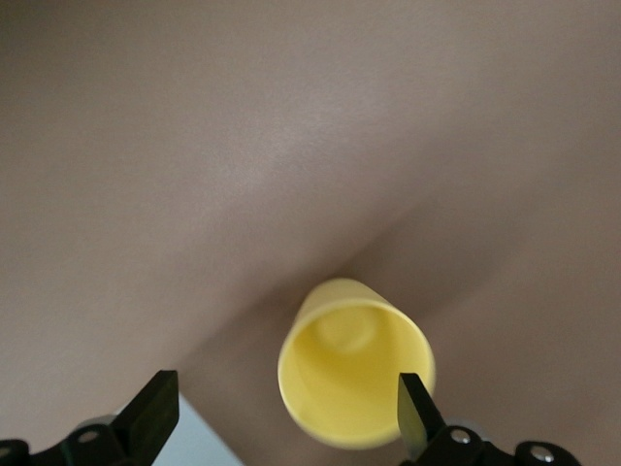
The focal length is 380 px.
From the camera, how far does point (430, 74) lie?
9.30 inches

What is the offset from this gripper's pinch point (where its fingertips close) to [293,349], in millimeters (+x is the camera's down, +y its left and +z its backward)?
(1, 1, -48)

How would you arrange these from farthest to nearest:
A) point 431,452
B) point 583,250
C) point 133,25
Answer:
point 583,250
point 133,25
point 431,452

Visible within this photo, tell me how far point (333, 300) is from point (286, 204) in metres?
0.080

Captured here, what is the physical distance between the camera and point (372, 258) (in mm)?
252

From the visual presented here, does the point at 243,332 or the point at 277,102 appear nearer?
the point at 277,102

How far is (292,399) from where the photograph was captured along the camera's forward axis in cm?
19.3

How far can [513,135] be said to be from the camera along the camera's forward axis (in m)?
0.243

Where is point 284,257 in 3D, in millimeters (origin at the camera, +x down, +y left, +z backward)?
(14, 19, -251)

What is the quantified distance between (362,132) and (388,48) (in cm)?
5.4

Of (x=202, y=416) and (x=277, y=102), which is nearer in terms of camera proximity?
(x=277, y=102)

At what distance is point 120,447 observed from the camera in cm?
10.1

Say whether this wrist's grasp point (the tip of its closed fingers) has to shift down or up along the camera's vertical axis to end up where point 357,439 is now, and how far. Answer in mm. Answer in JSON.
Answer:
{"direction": "down", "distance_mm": 43}

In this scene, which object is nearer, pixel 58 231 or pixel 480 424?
pixel 58 231

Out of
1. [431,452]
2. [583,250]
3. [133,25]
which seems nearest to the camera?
[431,452]

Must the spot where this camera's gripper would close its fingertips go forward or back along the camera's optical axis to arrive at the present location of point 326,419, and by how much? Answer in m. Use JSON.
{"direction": "forward", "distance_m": 0.038}

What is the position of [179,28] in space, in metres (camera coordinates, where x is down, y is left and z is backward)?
(-0.129, 0.082, -0.230)

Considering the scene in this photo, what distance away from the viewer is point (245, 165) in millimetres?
242

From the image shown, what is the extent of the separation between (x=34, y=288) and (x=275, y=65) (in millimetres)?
218

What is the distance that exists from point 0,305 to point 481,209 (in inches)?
12.98

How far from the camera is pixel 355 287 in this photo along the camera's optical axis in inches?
9.02

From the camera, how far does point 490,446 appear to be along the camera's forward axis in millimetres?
104

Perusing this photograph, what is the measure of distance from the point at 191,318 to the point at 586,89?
0.299 metres

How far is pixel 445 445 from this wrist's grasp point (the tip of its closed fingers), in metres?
0.079

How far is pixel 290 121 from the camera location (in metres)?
0.239

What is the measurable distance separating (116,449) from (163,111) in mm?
199

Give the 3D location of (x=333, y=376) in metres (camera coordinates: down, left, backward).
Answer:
(0.089, -0.013, -0.240)
